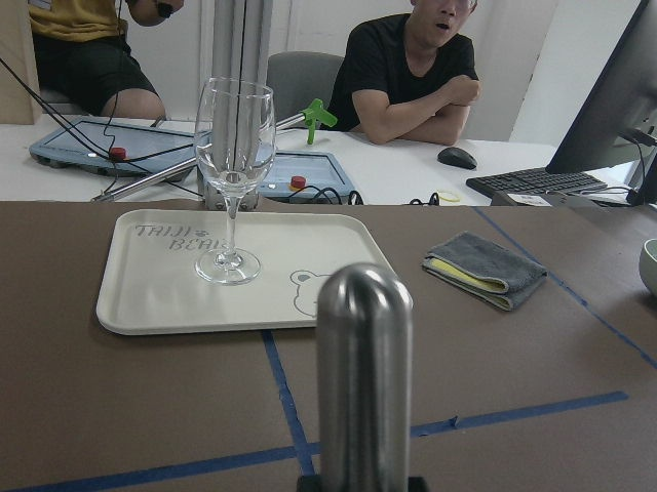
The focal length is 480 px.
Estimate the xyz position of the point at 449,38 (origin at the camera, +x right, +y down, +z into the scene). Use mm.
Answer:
(335, -587, 1330)

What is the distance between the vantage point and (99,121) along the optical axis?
1.081 meters

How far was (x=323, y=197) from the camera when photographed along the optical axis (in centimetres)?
93.0

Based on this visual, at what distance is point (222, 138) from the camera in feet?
1.409

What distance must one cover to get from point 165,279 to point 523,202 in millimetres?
728

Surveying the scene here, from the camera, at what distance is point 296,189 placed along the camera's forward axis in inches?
36.06

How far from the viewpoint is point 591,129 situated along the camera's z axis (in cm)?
88.4

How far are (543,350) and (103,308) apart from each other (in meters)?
0.430

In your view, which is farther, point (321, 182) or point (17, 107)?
point (17, 107)

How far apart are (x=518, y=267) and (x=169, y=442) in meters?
0.457

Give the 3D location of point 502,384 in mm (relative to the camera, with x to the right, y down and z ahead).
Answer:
(159, 125, 437)

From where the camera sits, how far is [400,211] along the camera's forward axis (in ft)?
2.403

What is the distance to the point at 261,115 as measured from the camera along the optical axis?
0.431 metres

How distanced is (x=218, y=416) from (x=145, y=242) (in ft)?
0.857

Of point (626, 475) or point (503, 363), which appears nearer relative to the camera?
point (626, 475)

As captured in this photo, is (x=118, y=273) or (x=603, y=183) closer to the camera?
(x=118, y=273)

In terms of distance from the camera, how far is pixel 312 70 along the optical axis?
176.1 centimetres

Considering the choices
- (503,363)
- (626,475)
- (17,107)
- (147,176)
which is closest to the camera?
(626,475)

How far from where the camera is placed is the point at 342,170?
106.1cm

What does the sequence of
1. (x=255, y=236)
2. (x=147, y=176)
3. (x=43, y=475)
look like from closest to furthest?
(x=43, y=475), (x=255, y=236), (x=147, y=176)

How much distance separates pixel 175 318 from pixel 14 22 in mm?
920

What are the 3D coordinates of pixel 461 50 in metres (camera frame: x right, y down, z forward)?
(0.396, -0.593, 1.427)

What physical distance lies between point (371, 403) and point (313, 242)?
508 millimetres
